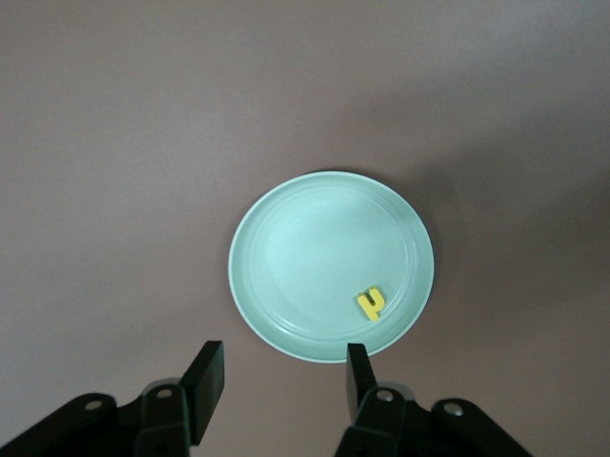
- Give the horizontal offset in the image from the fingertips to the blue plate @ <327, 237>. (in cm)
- 3.0 centimetres to the right.
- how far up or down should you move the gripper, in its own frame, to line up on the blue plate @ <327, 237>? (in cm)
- 3.9 centimetres up.
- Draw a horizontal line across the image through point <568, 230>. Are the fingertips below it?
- Yes.
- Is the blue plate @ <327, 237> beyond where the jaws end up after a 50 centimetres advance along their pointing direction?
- No.
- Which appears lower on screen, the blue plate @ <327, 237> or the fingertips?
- The fingertips.
